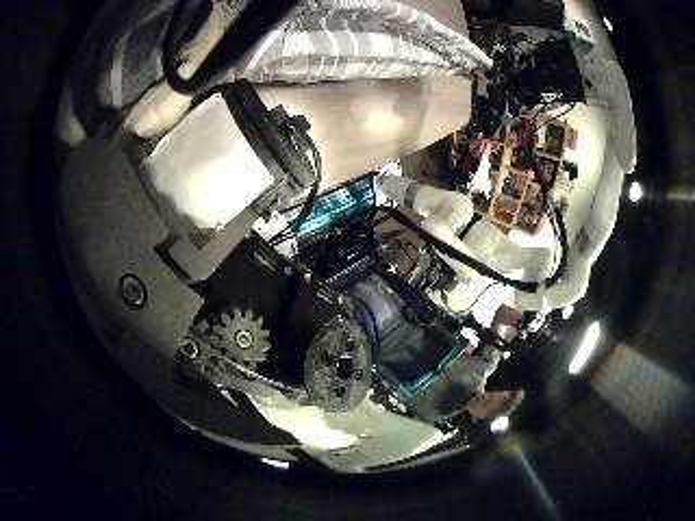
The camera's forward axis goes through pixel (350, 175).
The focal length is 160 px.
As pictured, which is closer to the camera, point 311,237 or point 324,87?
point 324,87

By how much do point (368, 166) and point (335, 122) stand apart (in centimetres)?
15.2

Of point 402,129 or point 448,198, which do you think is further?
point 402,129

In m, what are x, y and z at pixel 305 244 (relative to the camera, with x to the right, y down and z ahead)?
(-0.152, 0.232, 0.522)

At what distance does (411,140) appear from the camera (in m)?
0.51

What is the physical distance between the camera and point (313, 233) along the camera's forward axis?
1.723ft

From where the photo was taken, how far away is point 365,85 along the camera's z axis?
14.65 inches

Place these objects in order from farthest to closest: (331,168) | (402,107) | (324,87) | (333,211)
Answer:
(333,211), (402,107), (331,168), (324,87)

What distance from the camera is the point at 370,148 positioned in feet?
1.42

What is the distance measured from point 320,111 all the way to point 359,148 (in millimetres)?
137

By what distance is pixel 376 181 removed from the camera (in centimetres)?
59.8

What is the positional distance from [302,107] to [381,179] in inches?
15.09

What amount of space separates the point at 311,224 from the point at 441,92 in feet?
2.23

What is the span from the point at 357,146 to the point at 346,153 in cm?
3.4

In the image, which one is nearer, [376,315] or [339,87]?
[339,87]

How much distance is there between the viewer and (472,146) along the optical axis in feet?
4.79

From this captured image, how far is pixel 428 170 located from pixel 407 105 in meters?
1.85

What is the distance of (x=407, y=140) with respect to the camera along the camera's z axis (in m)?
0.50

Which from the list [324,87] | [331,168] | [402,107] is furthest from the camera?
[402,107]

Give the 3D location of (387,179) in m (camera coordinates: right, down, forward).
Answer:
(0.134, 0.012, 0.579)

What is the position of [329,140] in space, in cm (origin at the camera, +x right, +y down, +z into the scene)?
(-4.8, -8.1, 36.5)

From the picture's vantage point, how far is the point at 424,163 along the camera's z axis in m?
1.99

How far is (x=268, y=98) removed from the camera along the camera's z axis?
0.895 ft
